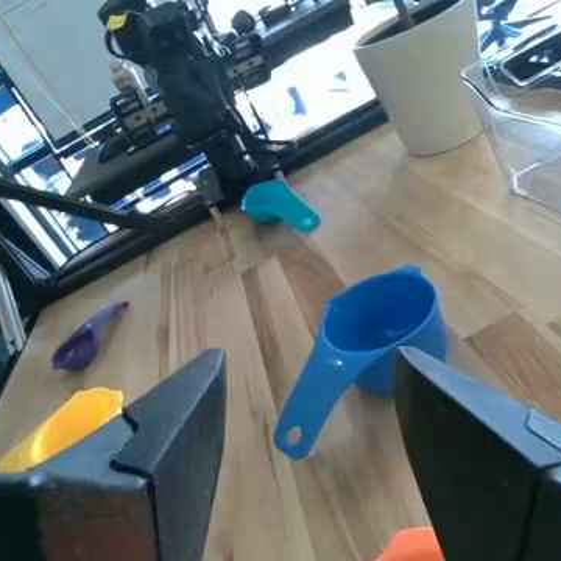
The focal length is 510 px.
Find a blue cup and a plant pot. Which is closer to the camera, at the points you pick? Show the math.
Blue cup: at (381, 318), depth: about 35.0 cm
Plant pot: at (412, 59), depth: about 50.1 cm
Comparison: 35.0 < 50.1
Answer: blue cup
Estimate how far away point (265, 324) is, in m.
0.451
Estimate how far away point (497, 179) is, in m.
0.465
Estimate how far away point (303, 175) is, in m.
0.719
